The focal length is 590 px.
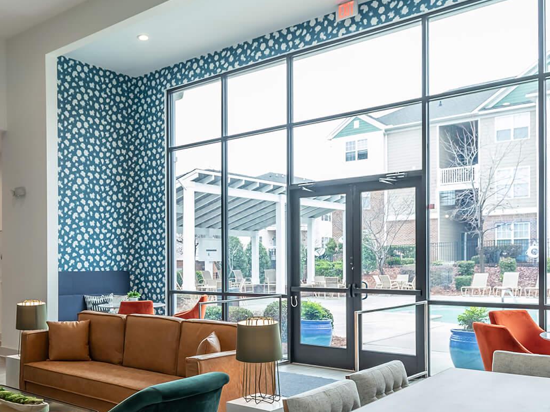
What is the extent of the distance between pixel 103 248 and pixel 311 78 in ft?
11.5

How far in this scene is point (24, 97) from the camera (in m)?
7.23

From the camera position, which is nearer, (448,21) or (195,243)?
(448,21)

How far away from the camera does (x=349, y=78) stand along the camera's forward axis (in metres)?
7.20

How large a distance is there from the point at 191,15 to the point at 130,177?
268cm

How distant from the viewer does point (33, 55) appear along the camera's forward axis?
7.12 metres

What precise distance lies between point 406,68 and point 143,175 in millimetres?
3873

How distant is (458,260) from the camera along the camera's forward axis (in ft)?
20.8

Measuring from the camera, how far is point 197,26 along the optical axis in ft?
23.8

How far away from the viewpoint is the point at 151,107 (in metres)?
8.70

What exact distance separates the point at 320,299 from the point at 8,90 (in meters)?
4.77

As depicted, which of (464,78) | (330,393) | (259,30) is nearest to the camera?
(330,393)

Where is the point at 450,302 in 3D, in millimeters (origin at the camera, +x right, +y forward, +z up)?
(1721, 6300, -1006)

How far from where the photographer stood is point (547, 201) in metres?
5.90

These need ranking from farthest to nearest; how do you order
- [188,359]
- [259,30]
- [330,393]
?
[259,30] → [188,359] → [330,393]

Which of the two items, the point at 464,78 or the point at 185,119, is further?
the point at 185,119

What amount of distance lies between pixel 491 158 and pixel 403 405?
4279 mm

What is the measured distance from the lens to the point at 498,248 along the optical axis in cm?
611

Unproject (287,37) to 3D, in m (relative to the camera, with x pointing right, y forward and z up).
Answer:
(0.09, 7.59, 2.01)

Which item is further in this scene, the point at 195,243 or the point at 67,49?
the point at 195,243

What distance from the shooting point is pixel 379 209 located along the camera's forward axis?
6932mm

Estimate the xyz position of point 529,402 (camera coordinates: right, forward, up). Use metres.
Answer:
(1.03, 2.59, -0.83)

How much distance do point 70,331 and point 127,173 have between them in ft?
12.5
